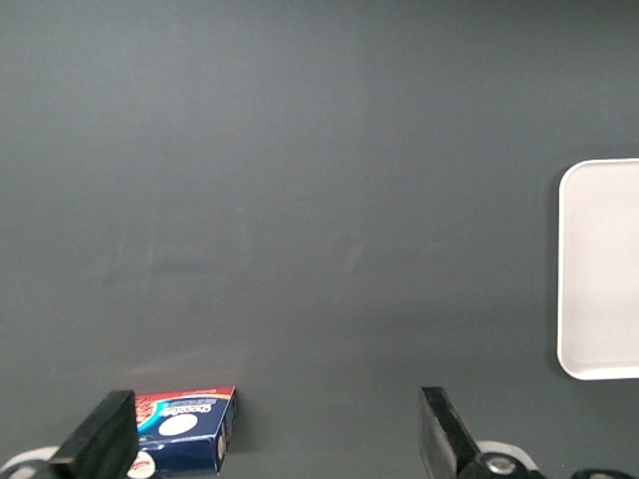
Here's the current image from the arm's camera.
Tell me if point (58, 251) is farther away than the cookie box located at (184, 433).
yes
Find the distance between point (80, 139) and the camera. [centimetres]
56.0 cm
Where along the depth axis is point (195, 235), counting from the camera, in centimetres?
57.7 cm
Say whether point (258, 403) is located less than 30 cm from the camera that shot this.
no
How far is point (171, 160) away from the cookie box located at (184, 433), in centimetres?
30.3 cm
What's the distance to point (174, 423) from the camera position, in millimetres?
521 mm
